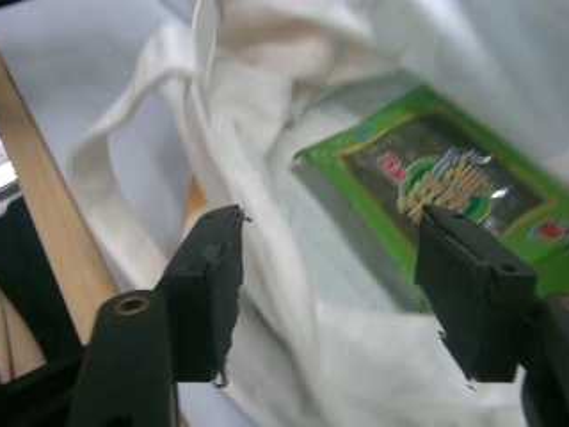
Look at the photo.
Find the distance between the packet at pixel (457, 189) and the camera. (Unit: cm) 21.5 cm
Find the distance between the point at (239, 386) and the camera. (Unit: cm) 18.7 cm
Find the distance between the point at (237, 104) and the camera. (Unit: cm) 23.9 cm
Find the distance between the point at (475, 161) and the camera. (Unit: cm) 22.5 cm
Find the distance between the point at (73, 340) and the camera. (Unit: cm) 29.4 cm
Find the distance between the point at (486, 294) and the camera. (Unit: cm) 7.0 cm
